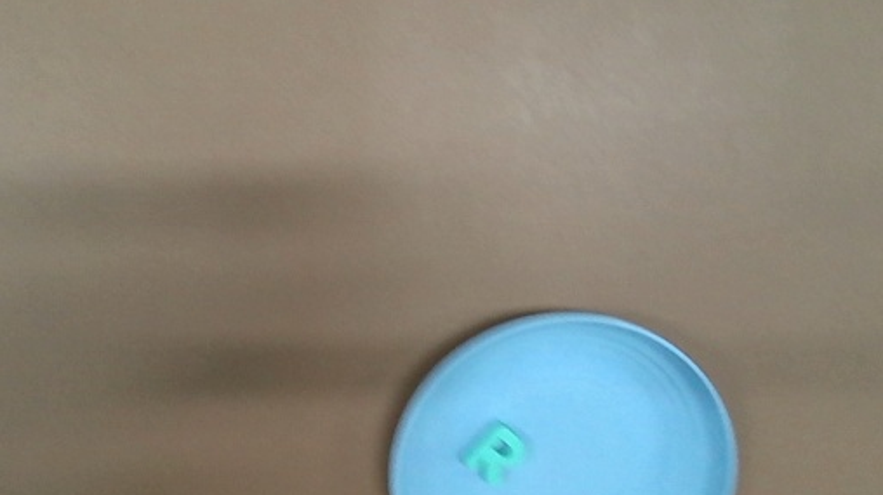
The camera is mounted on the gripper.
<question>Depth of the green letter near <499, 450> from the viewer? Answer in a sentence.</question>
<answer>The z-distance from the camera to the green letter near <499, 450> is 0.397 metres.</answer>
